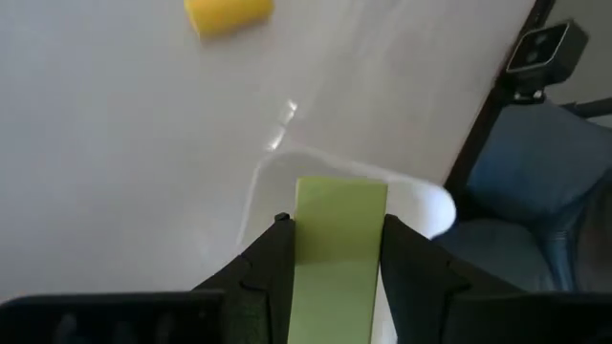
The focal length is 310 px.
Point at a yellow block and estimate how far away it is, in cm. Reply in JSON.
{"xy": [217, 15], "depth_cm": 22.3}
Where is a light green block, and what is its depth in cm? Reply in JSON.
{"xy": [340, 205], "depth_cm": 9.9}
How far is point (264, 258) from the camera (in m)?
0.073
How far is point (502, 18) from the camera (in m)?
0.297
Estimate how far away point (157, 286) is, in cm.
25.0
